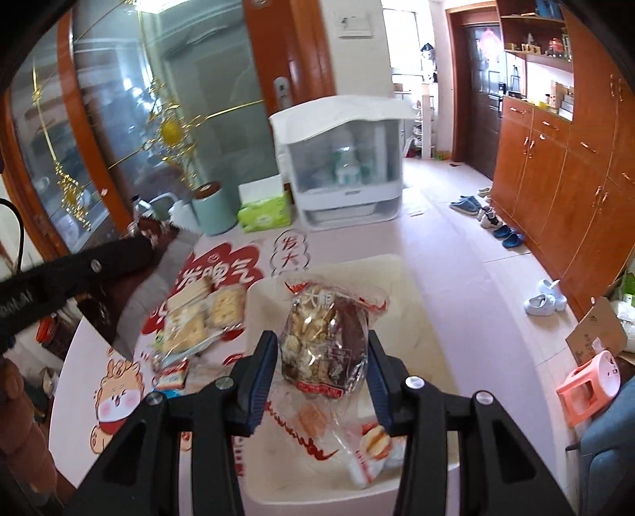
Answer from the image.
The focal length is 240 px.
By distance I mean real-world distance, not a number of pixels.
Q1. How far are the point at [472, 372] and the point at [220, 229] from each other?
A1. About 27.0 inches.

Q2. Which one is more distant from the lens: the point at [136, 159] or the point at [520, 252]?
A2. The point at [520, 252].

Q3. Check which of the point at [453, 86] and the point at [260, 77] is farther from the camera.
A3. The point at [453, 86].

